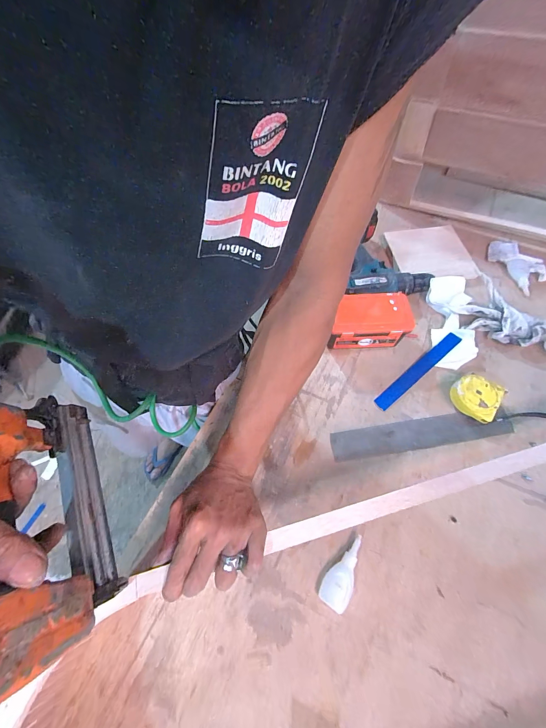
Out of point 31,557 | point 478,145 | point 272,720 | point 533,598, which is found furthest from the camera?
point 478,145

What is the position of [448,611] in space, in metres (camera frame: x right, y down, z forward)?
(0.214, 0.302, 0.355)

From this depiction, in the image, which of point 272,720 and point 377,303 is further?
point 377,303

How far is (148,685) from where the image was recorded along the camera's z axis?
1.087 feet

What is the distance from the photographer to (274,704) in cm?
32.0

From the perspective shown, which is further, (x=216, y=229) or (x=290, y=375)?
(x=290, y=375)

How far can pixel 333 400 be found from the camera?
1.618 feet

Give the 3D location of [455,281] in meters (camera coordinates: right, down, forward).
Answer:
(0.359, -0.161, 0.572)

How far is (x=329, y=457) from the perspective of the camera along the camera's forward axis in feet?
1.474

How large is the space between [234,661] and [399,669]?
0.188 metres

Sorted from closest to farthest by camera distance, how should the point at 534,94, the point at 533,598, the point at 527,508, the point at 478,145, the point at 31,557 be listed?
the point at 31,557 < the point at 533,598 < the point at 527,508 < the point at 534,94 < the point at 478,145

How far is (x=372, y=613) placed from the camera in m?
0.357

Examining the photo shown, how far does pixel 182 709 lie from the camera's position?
1.052 feet

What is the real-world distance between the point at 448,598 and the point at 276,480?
0.253 m

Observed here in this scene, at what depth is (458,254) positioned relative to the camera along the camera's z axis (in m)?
0.609

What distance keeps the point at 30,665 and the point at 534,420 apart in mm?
635

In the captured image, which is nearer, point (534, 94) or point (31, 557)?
point (31, 557)

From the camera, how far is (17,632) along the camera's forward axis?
0.179m

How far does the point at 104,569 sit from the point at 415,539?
1.220ft

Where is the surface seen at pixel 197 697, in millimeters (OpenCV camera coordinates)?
(-84, 372, 325)

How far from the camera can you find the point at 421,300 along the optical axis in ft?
1.900

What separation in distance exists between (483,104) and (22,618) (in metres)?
0.965

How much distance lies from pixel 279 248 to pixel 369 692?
477 millimetres
